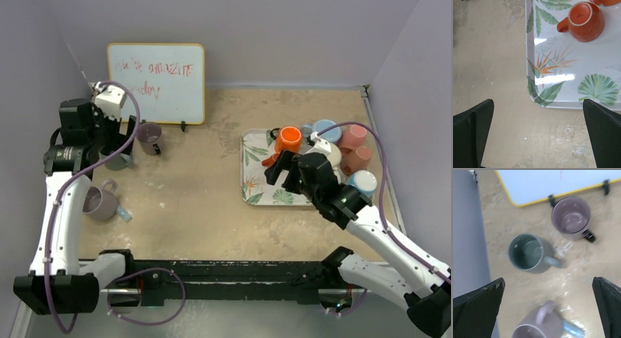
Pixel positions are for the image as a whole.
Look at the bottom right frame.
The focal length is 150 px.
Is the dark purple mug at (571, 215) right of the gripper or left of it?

Right

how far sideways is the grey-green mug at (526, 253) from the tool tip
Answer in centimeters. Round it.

9 centimeters to the left

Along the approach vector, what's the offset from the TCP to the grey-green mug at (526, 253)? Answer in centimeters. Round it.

22 centimeters

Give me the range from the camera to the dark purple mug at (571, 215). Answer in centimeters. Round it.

39 centimeters

